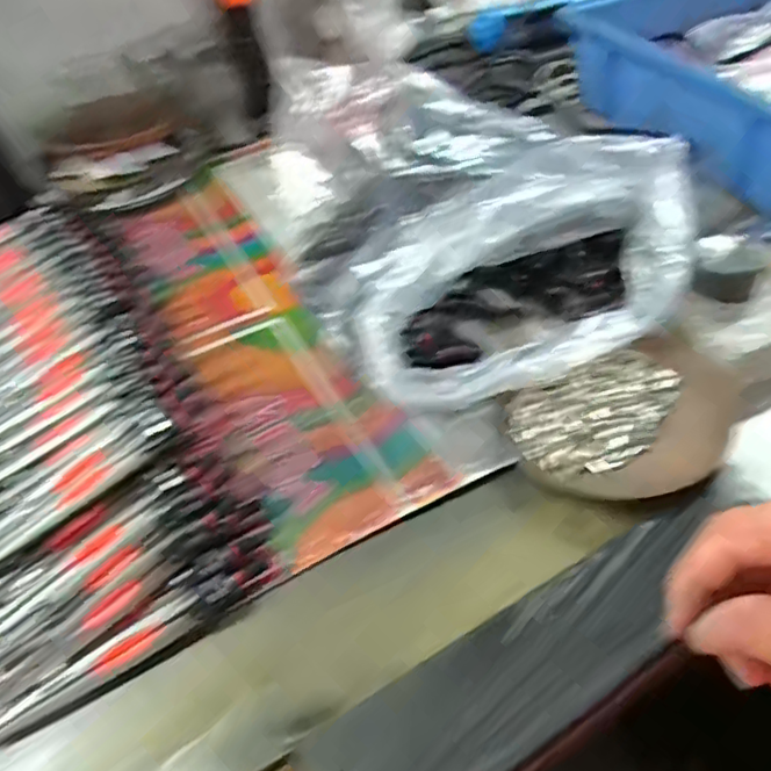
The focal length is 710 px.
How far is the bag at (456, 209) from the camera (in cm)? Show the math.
Opposite edges: (275, 190), (693, 190)
Real size ≈ 25.9 cm
Apparent size = 693 − 275 = 418 px
Depth = focal length × real size ÷ apparent size = 710 × 25.9 ÷ 418 = 44.0 cm
